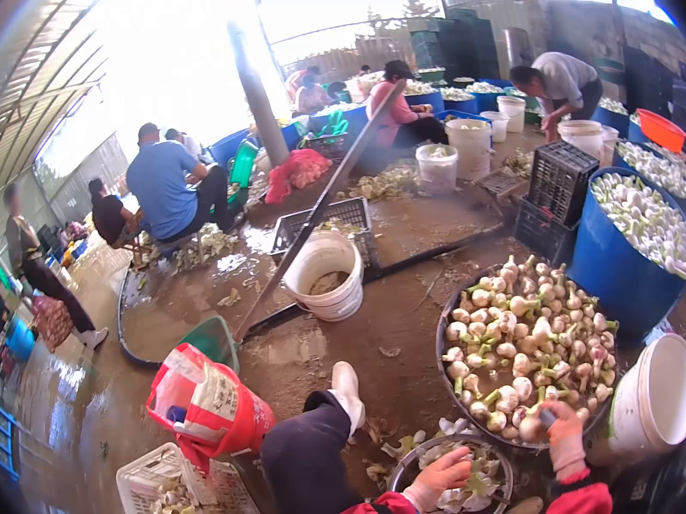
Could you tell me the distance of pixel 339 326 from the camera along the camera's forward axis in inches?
40.91

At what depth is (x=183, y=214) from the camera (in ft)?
4.82

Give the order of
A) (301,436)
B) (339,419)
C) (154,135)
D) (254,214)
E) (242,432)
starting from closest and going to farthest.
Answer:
(301,436) < (339,419) < (242,432) < (154,135) < (254,214)

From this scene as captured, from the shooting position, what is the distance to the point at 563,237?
0.86m

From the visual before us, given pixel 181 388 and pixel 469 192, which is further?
pixel 469 192

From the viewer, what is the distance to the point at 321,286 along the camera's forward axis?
1147 millimetres

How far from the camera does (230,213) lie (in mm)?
1966

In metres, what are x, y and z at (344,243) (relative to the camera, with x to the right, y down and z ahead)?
(0.007, -0.049, 0.997)

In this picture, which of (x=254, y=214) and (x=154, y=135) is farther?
(x=254, y=214)

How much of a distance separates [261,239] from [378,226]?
0.78 m

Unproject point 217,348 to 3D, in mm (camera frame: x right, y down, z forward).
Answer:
(-564, 407, 1052)

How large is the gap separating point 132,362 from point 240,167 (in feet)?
6.38

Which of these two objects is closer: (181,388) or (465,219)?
(181,388)

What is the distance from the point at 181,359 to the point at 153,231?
4.348 feet

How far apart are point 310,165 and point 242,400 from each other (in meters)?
1.65

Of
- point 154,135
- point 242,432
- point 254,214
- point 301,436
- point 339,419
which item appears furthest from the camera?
point 254,214

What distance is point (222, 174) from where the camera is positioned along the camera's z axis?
1773 millimetres

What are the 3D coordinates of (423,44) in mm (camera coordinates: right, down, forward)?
(1473, -3999, 3628)

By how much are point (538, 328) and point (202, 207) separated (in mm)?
1849

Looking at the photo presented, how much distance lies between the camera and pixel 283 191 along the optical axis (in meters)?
1.77

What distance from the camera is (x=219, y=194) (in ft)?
5.95

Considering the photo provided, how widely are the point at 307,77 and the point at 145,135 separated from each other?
3.22 metres

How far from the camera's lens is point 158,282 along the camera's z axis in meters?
1.82
